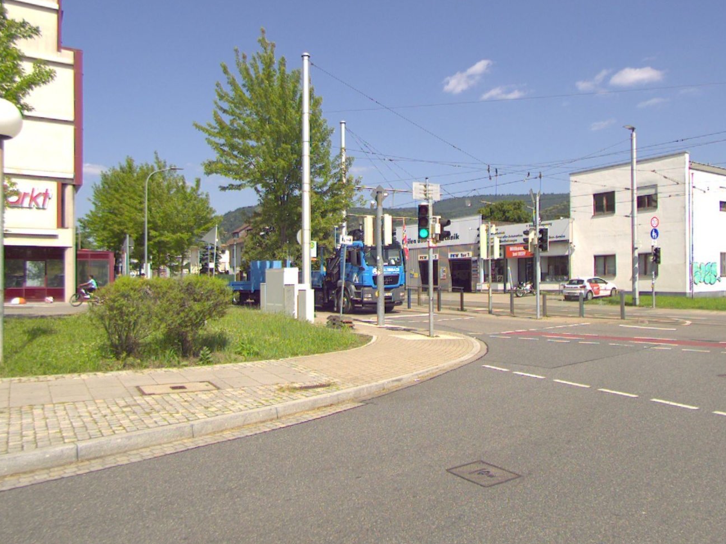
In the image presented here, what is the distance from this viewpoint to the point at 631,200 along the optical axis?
32151 mm

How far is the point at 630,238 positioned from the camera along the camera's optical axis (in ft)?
105

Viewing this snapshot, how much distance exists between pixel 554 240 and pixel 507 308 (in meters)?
21.7

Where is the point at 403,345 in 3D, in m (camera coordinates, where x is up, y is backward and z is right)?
(-1.37, -10.81, 0.77)

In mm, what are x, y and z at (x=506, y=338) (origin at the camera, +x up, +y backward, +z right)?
(-1486, -13107, 3319)

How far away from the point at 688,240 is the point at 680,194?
3977 mm

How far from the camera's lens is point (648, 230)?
30743mm

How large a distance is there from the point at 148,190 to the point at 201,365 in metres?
36.6

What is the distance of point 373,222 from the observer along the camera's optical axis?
17.2 metres

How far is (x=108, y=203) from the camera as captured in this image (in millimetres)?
46512

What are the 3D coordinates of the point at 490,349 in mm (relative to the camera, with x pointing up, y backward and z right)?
(-1442, -10914, 2467)

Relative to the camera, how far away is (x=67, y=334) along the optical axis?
30.6 ft

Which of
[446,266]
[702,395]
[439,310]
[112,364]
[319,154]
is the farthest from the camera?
[446,266]

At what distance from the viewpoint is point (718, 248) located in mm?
38427

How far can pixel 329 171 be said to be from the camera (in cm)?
2381

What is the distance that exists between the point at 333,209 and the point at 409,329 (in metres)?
10.5

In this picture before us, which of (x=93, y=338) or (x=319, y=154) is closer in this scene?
(x=93, y=338)

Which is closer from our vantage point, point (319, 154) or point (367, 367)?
point (367, 367)

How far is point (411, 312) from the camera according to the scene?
70.1ft

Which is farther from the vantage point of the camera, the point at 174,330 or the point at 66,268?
the point at 66,268

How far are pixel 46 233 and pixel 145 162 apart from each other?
989 cm

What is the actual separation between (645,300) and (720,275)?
1112 centimetres

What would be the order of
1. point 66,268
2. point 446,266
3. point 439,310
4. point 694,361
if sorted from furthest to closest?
point 446,266, point 66,268, point 439,310, point 694,361
